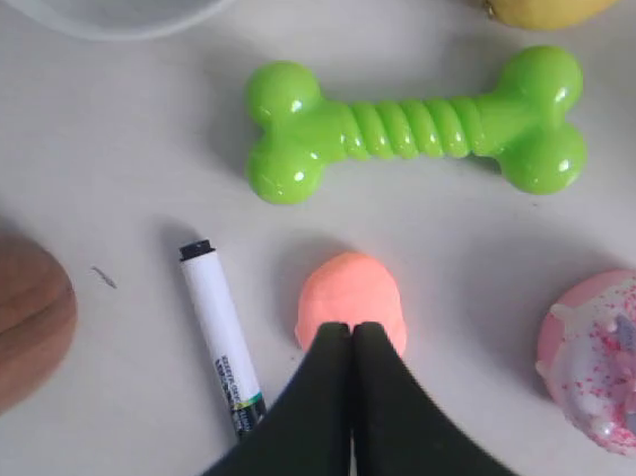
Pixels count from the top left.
The green ribbed toy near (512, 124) lies ahead of the gripper tips, along the gripper axis, by 0.11 m.
From the hand camera's perspective, the green ribbed toy is offset from the gripper centerline by 0.03 m up.
Right now, the pink cake near (623, 363) is 0.12 m from the gripper tips.
Compared with the fingertips, the green ribbed toy sits off to the side by 0.06 m to the right.
